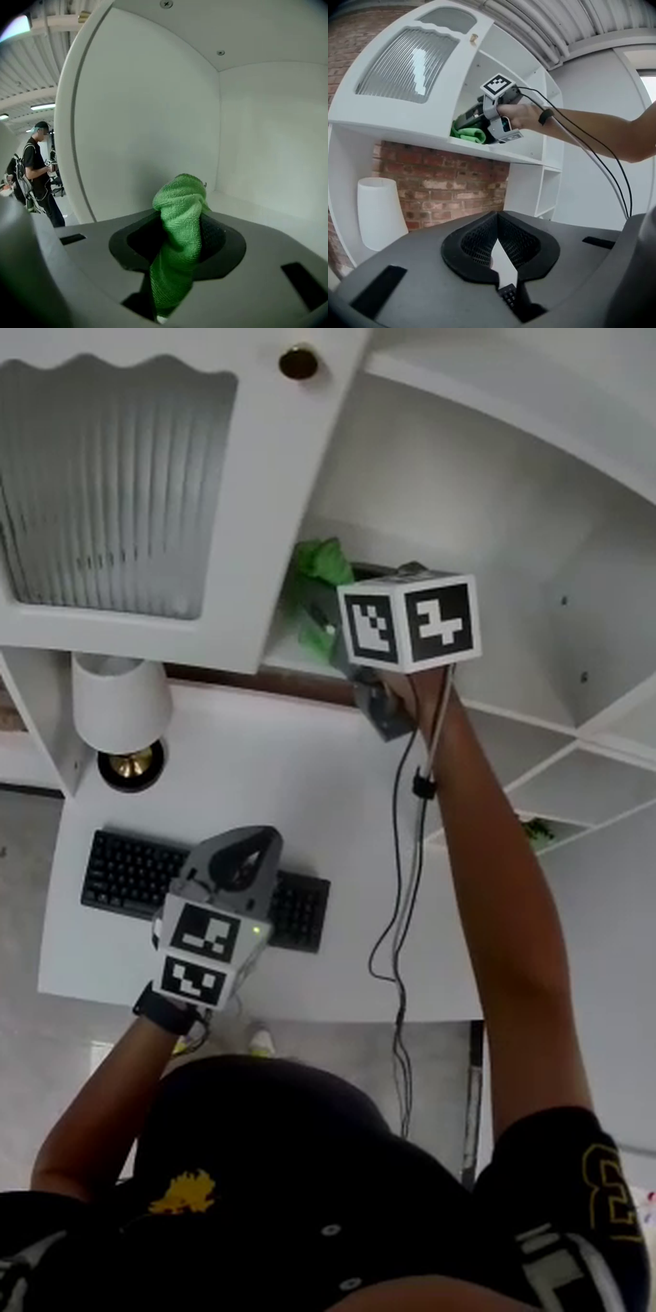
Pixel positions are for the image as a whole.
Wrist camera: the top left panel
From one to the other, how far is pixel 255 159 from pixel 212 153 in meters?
0.093

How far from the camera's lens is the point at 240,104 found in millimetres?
143

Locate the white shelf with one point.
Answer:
(282, 218)

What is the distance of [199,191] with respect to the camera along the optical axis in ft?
0.296

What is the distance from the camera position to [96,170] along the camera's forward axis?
81 mm

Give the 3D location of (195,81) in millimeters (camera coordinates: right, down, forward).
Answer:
(48, -143, 130)

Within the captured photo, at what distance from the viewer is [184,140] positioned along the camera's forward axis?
140mm

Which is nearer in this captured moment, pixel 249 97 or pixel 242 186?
pixel 249 97

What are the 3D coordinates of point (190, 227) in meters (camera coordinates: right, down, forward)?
(0.022, 0.057, 0.074)

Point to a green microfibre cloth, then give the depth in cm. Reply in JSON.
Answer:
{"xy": [181, 204], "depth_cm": 7.9}

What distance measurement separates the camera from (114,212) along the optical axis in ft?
0.313

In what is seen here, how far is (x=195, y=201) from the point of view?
8.2cm

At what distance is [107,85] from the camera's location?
0.227 ft

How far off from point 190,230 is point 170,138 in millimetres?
106

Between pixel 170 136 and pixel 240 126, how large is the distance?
6.21 inches

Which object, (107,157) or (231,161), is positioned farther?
(231,161)

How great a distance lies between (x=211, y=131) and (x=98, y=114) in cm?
19.3

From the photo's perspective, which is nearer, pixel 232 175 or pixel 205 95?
pixel 205 95

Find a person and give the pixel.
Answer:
[39,168]

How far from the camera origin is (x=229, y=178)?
0.194 m
